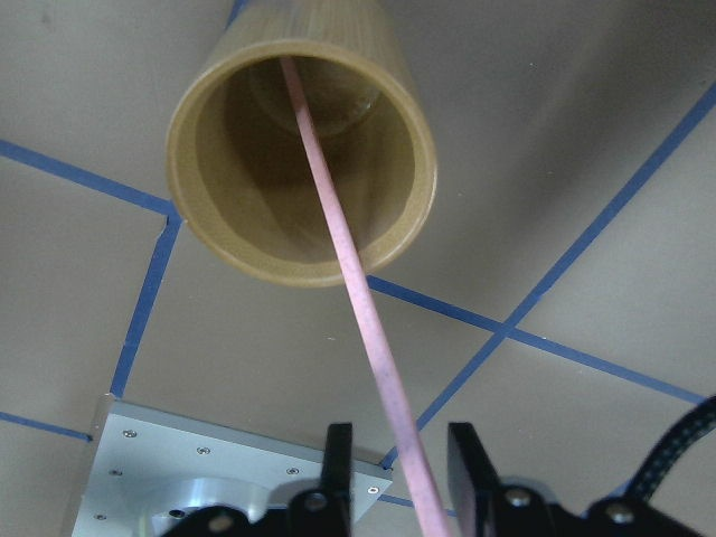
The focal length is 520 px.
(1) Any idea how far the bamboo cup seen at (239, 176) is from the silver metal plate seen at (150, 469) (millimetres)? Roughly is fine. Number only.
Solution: 344
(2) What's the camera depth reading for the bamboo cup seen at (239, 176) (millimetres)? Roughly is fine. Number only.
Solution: 202
